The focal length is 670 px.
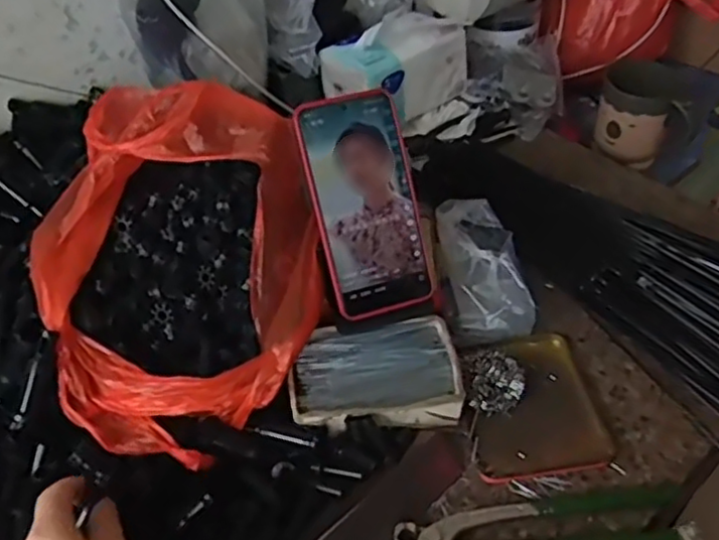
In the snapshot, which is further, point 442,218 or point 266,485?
point 442,218

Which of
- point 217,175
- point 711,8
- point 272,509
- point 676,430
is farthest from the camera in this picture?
point 711,8

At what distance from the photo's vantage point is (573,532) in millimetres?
458

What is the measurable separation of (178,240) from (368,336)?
17.1 cm

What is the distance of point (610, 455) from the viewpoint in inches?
19.61

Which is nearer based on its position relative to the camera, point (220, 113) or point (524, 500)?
point (524, 500)

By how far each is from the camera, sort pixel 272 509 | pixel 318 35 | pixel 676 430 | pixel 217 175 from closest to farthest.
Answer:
pixel 272 509
pixel 676 430
pixel 217 175
pixel 318 35

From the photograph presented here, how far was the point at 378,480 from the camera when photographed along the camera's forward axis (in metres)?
0.477

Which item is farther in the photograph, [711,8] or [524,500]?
[711,8]

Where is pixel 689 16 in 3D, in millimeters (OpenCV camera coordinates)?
(421, -324, 862)

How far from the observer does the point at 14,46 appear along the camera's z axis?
26.17 inches

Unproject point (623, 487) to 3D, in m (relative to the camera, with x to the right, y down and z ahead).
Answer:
(0.188, 0.154, 0.480)

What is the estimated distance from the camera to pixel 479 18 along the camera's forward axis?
80.0cm

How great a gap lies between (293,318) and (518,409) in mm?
192

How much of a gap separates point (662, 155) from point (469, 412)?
0.480 meters

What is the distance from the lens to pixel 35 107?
2.302 ft

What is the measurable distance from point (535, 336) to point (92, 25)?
0.551 m

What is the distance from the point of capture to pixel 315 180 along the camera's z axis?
498 millimetres

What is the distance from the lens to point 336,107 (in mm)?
501

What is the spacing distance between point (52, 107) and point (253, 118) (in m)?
0.311

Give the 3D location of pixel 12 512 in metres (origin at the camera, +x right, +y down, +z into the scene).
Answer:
(-0.226, 0.158, 0.439)

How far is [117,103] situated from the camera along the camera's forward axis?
563 millimetres

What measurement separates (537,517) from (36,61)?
63.2cm
